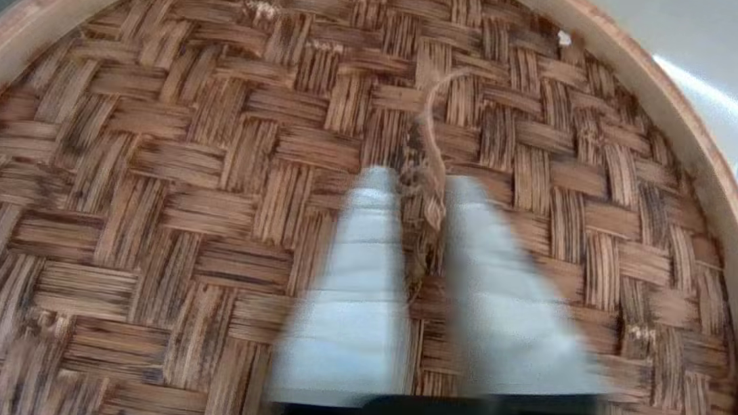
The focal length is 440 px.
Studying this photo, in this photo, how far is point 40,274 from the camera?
0.399ft

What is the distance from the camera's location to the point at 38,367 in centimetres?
11.4

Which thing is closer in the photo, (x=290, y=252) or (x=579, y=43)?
(x=290, y=252)

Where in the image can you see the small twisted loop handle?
(430, 175)

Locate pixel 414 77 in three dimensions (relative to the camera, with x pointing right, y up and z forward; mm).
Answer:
(17, 48, 161)

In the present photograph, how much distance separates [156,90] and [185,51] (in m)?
0.019

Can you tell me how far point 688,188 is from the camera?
0.534 ft

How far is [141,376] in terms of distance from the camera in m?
0.115

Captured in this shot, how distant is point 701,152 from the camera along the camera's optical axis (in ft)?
0.530

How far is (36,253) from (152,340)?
4.2 cm

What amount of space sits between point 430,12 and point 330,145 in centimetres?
7.6

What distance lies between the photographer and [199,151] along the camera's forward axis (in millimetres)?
138

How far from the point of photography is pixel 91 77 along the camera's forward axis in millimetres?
145

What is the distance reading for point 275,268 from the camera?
12.8cm

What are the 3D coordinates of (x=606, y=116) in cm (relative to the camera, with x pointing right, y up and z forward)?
(9.4, 3.6, 16.9)

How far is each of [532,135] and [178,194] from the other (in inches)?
4.82

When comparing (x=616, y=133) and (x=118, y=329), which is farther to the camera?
(x=616, y=133)
